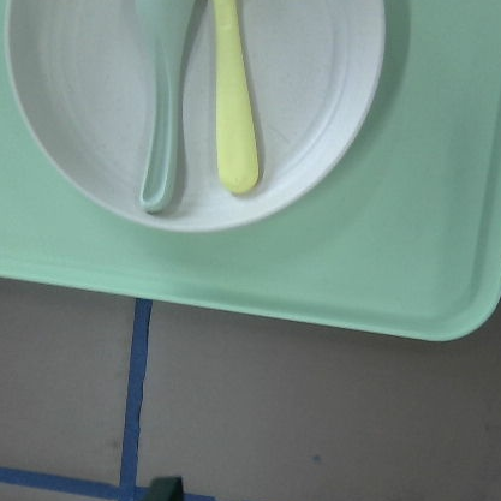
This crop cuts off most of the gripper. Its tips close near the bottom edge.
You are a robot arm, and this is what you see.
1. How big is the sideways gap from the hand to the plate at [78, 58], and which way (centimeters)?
14.1 cm to the left
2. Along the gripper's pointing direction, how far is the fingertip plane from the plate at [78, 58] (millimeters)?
roughly 166 mm
